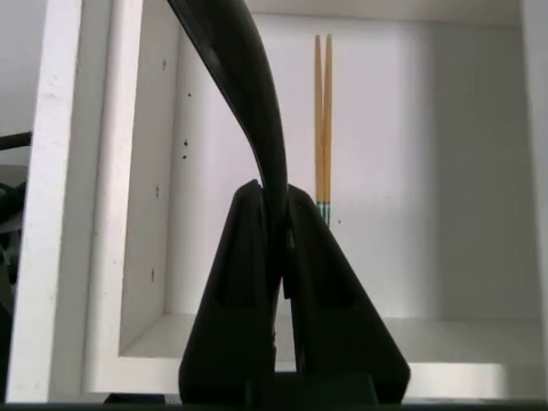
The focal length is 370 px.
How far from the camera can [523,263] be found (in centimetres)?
30.7

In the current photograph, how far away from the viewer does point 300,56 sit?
1.038ft

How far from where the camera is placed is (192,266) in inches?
12.56

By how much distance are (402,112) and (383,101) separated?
0.018 meters

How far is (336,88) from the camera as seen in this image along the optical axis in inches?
12.42

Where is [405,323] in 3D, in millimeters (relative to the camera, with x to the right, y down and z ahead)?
(93, 84, 273)

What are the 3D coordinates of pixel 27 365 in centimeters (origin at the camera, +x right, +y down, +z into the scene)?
(-10.8, 7.1, 15.5)

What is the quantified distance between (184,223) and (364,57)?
20.8 centimetres

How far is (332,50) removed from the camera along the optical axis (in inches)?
12.49

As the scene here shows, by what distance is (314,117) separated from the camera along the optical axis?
31.3 centimetres

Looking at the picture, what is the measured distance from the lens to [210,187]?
0.331 metres

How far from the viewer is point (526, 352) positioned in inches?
7.87

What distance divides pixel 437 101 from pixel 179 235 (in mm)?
244

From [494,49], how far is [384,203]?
0.159 m

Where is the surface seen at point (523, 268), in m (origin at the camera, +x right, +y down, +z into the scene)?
(0.194, 0.050, 0.307)

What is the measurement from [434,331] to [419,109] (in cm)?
17.5

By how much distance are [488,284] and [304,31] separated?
0.830 ft

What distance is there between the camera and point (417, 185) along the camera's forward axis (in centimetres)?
31.1
